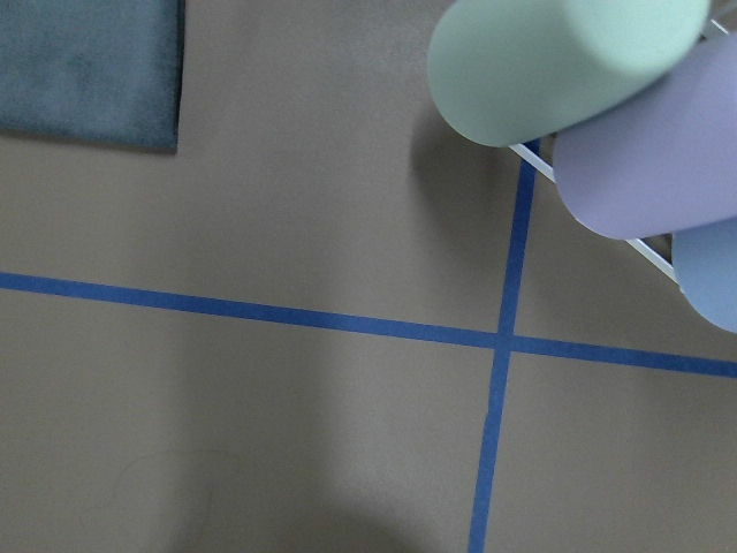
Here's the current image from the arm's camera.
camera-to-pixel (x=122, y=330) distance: 33.2 cm
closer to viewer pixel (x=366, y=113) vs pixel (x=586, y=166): pixel (x=586, y=166)
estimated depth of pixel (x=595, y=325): 33.0 cm
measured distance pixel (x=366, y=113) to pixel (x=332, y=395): 17.6 cm
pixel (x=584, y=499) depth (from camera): 33.2 cm
